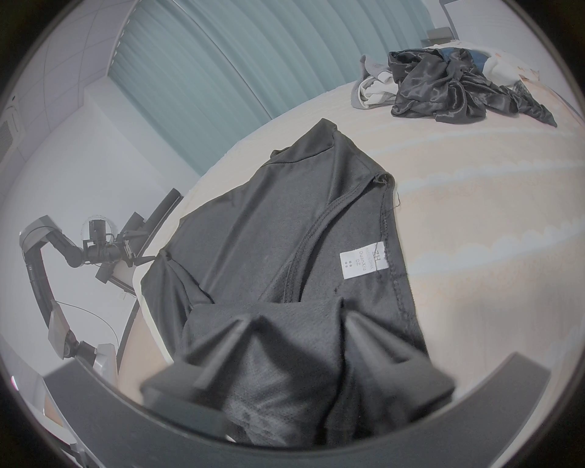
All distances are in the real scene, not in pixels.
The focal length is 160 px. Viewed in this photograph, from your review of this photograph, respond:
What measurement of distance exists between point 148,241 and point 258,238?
226.9 cm

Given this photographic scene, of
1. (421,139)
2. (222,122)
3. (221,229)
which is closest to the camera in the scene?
(421,139)

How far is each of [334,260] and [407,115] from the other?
0.264 m

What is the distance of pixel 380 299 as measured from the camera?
8.2cm

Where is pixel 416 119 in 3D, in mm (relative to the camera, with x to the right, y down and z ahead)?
(189, -175, 168)

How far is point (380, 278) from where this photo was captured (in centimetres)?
8.8

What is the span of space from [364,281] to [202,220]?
1.219ft

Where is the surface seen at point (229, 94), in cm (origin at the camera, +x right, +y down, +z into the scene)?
(-63.0, -139.2, 118.9)

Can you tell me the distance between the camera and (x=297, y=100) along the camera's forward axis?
45.98 inches

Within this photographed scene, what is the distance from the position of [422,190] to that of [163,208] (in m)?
2.557

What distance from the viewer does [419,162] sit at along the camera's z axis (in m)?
0.124

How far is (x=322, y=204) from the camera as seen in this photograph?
15.5cm

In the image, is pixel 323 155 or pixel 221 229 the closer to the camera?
pixel 323 155

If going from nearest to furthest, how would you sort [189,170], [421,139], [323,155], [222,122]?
1. [421,139]
2. [323,155]
3. [222,122]
4. [189,170]

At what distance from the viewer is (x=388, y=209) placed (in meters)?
0.113

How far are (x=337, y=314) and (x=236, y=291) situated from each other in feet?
0.333

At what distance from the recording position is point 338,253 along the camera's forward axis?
0.381ft

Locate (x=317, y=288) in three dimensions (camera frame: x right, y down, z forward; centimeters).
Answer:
(1.8, 4.0, 10.9)

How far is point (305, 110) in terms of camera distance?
25.33 inches

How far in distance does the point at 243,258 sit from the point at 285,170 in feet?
0.519

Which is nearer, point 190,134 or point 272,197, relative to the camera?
point 272,197

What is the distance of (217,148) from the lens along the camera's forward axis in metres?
1.798

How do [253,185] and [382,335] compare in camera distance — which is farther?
[253,185]
